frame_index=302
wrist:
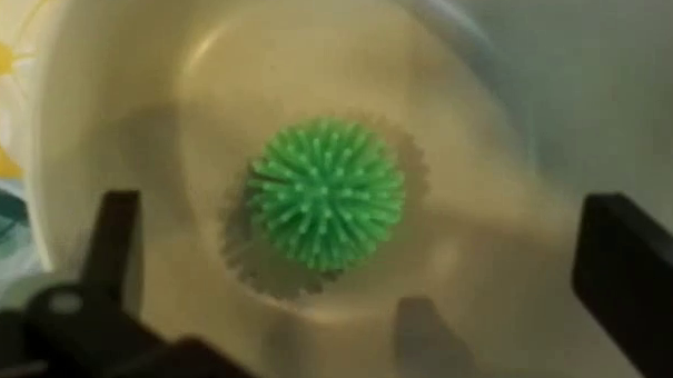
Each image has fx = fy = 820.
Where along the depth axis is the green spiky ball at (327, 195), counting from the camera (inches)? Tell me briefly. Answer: Somewhere near 7.9 inches.
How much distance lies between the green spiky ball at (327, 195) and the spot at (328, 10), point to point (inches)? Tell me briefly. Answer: Around 2.3 inches.
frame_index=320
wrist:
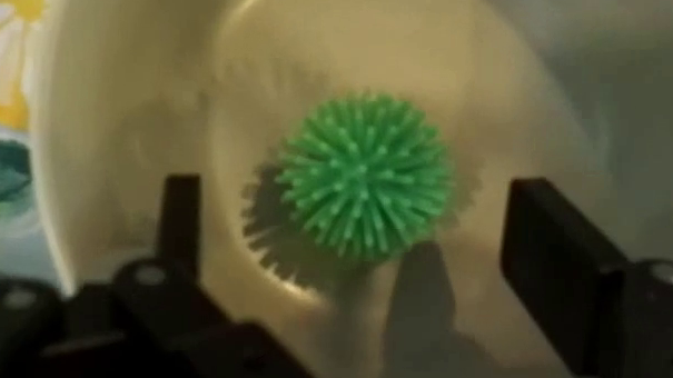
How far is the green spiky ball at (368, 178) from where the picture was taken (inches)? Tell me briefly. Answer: 7.2 inches or so.
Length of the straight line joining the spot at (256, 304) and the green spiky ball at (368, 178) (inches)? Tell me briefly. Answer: 1.8 inches or so.
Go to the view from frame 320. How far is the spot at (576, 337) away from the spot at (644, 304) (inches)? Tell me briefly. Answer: approx 1.1 inches
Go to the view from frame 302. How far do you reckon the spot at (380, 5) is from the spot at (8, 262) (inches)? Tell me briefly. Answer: roughly 5.0 inches
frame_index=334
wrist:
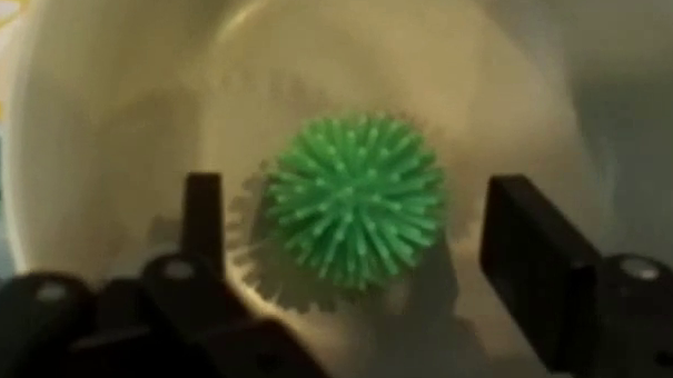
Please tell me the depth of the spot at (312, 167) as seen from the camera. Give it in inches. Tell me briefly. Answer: Approximately 7.1 inches.
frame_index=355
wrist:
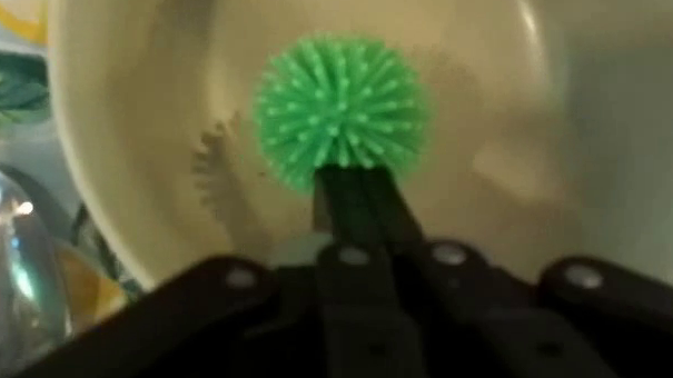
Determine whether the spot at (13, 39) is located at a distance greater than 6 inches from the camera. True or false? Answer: true
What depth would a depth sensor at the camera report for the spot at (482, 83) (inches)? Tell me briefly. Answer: Approximately 9.1 inches.
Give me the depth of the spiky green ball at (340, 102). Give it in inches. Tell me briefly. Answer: 6.9 inches from the camera.
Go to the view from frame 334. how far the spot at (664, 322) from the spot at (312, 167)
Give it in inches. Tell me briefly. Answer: About 3.3 inches apart.
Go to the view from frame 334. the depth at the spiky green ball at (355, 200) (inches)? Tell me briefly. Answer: Estimated at 7.0 inches.
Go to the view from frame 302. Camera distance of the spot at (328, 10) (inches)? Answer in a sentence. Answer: The depth is 8.9 inches.
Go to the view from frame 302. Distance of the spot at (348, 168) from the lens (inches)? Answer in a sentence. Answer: The spot at (348, 168) sits about 8.0 inches away.
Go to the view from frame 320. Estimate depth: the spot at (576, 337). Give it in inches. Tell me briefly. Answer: 5.8 inches or so.
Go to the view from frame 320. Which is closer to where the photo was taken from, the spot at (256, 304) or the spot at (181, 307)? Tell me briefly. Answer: The spot at (181, 307), I think.
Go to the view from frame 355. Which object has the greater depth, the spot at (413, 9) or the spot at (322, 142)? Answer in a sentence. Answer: That would be the spot at (413, 9).
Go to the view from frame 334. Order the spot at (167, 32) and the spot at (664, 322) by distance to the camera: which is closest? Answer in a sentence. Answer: The nearer one is the spot at (664, 322).
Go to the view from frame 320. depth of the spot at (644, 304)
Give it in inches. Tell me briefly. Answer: About 4.8 inches.
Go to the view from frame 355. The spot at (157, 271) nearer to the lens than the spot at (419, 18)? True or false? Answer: true
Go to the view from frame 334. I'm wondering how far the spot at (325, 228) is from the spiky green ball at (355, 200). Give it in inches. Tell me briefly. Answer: Just about 0.4 inches.
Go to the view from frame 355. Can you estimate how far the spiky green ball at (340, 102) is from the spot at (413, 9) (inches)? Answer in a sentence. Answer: That's roughly 2.6 inches.
